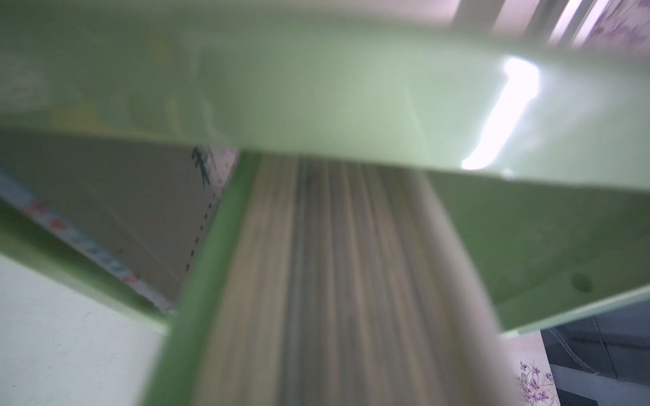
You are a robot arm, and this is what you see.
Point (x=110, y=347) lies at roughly 22 centimeters from the camera.
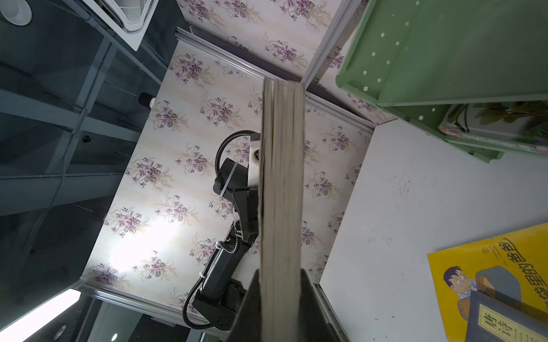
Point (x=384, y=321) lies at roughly 49 centimeters from the camera.
